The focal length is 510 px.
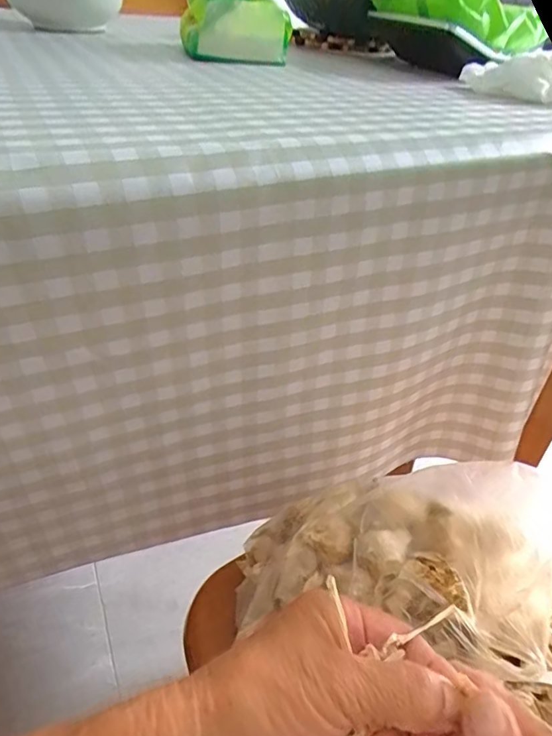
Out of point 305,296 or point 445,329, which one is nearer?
point 305,296

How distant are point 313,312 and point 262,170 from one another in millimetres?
97

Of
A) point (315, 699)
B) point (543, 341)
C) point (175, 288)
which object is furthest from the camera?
point (543, 341)

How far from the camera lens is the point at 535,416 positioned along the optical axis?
48.6cm

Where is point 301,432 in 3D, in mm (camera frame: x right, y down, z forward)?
(20, 50, 398)

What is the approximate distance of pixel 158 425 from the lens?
34.5 centimetres

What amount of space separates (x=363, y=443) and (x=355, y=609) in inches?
7.67

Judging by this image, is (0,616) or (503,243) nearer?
(503,243)

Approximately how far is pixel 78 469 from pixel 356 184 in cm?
25.1

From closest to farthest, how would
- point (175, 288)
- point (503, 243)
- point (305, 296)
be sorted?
point (175, 288) < point (305, 296) < point (503, 243)

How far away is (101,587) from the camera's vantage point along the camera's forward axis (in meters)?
0.838

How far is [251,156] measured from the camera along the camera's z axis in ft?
0.905

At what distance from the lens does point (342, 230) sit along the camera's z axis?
31.0 cm

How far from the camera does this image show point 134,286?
0.896ft

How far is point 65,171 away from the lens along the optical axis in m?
0.241

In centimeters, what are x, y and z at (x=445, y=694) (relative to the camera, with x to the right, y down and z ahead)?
(7.0, 13.4, 20.8)

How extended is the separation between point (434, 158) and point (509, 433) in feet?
0.880

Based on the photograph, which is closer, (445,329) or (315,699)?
(315,699)

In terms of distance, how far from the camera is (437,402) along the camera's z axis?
1.517ft

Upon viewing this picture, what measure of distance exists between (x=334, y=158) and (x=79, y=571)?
0.781 m

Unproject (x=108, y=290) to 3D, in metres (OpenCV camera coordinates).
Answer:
(-0.087, -0.040, 0.269)

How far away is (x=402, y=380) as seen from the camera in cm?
40.6

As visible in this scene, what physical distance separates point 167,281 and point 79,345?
59 millimetres
